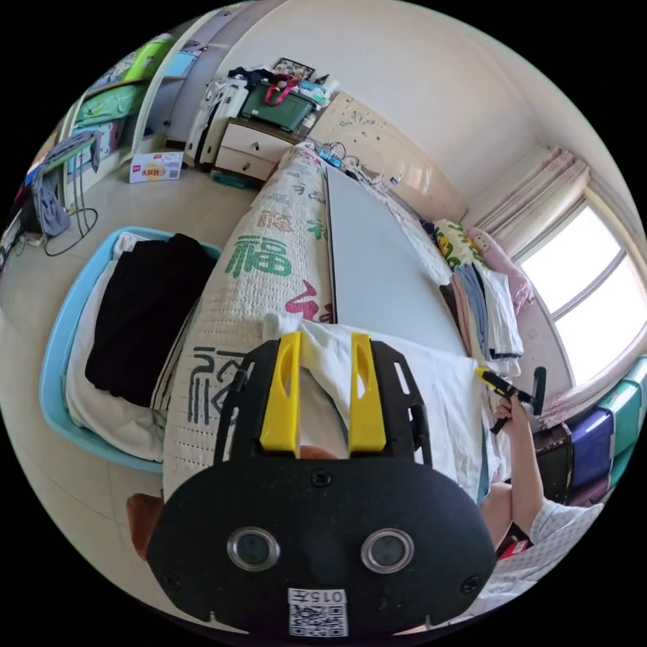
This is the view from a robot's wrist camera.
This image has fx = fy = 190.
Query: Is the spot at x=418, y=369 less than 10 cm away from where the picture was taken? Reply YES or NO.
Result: NO
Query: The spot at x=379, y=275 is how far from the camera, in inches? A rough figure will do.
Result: ~16 in
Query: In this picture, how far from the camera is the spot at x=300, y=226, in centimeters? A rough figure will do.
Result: ~39 cm
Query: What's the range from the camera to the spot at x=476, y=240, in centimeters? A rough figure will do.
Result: ~135 cm
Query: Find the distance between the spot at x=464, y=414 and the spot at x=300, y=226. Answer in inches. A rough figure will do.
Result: ~22 in
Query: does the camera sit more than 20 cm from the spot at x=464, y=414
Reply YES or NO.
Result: YES
